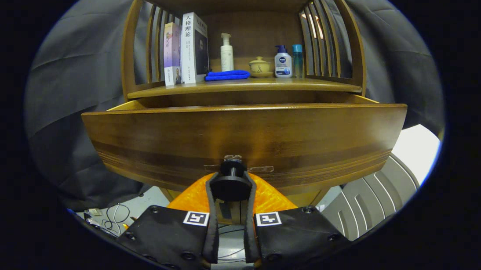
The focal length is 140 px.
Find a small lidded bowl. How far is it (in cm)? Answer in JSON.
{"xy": [260, 66], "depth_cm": 43.0}
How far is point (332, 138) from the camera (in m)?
0.128
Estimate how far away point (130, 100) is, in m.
0.274
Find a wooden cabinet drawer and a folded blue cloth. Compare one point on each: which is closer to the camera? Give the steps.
Wooden cabinet drawer: at (244, 138), depth ≈ 13.5 cm
Folded blue cloth: at (227, 75), depth ≈ 41.0 cm
Depths: 13.5 < 41.0
Answer: wooden cabinet drawer
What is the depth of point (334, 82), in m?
0.299
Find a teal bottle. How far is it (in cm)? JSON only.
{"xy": [297, 60], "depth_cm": 41.8}
